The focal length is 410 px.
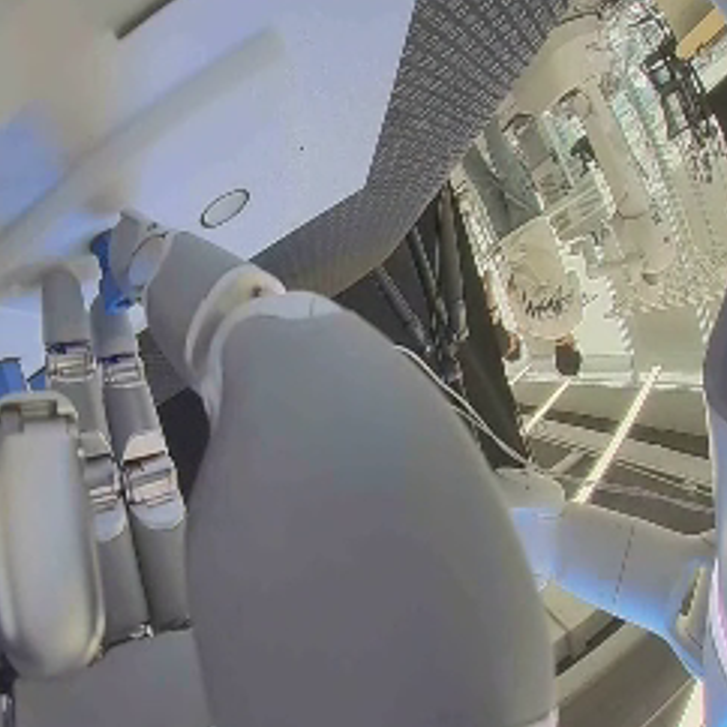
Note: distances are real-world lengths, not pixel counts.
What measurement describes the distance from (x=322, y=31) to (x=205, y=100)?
3.9 cm

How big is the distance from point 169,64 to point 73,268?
74 millimetres

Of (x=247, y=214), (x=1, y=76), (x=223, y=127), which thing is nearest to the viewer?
(x=1, y=76)

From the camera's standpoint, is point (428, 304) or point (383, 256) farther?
point (428, 304)

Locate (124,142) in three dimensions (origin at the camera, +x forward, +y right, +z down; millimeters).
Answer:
(83, -56, -46)

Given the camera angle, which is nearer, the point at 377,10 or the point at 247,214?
the point at 377,10

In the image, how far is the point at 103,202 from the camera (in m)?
0.096

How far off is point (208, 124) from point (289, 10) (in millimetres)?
35

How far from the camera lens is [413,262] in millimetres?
850

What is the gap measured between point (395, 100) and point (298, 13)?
0.094 m

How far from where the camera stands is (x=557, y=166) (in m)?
2.984

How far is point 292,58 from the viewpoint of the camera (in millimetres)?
107

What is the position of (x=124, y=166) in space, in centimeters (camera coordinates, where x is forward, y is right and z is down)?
(9.1, -6.1, -4.4)

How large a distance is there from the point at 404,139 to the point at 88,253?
0.181 m

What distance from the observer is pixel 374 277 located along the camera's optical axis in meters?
0.748

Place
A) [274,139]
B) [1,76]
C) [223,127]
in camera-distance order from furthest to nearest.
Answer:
[274,139], [223,127], [1,76]

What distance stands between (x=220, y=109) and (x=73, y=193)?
46 mm

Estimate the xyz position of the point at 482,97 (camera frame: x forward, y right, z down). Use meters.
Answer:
(0.222, 0.076, -0.121)

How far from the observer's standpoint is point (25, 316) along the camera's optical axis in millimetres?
114

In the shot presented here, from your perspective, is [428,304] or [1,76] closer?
[1,76]

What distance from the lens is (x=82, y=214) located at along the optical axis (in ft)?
0.307

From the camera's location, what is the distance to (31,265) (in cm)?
9.5

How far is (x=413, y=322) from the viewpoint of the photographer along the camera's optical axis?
749 mm
